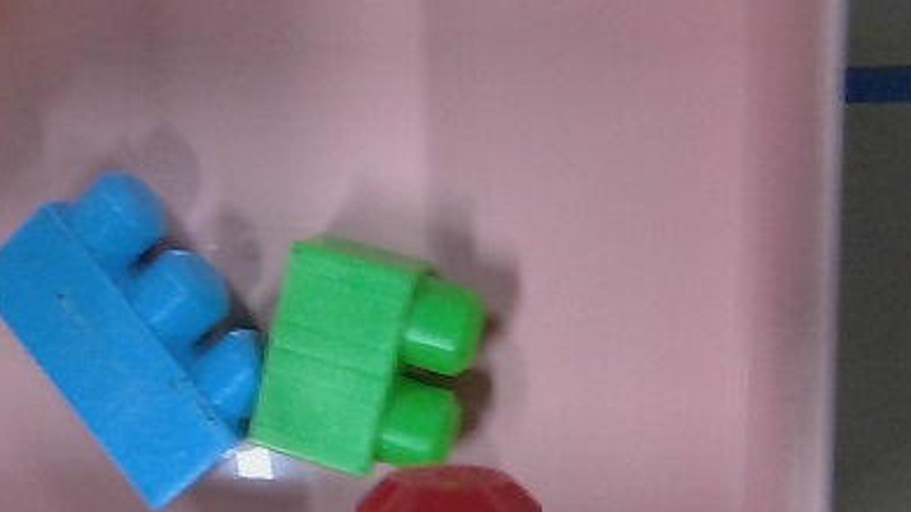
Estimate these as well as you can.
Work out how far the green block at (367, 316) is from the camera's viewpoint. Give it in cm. Approx. 31.5 cm.
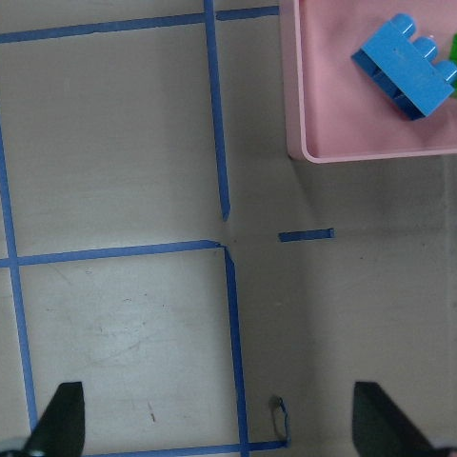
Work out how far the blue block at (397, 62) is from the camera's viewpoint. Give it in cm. Approx. 42.9 cm.
